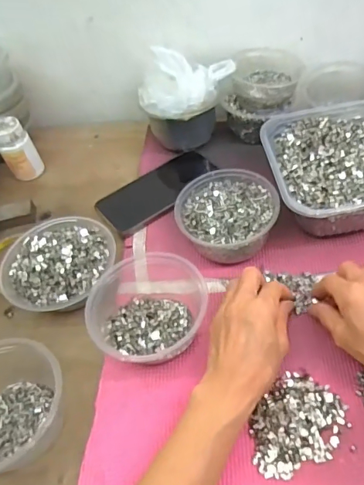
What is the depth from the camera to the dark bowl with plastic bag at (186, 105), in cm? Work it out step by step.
Opposite edges: (199, 64), (172, 151)
Real span across the line of sight ≈ 12.6 cm
Span in pixels = √((199 - 172)² + (151 - 64)²) = 91 px
Focal length ≈ 440 px
Depth = focal length · real span / span in pixels = 440 · 12.6 / 91 = 60.9 cm
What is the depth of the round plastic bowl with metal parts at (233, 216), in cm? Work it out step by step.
Opposite edges: (173, 213), (279, 213)
Real span across the line of sight ≈ 12.4 cm
Span in pixels = 279 - 173 = 106 px
Depth = focal length · real span / span in pixels = 440 · 12.4 / 106 = 51.5 cm
